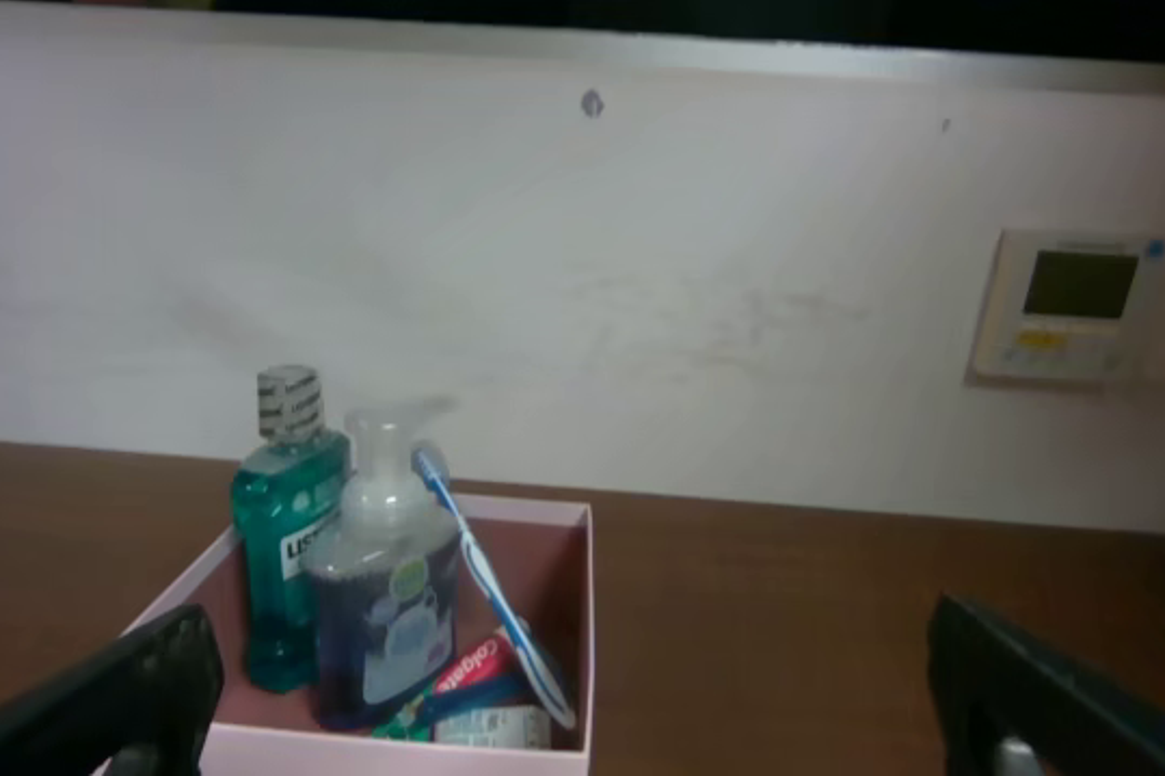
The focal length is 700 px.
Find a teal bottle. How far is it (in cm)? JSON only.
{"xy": [290, 476], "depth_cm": 34.8}
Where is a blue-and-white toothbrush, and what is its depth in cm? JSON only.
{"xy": [534, 664], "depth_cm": 36.1}
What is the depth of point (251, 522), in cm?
34.6
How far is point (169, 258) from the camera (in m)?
0.615
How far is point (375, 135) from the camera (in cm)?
57.5
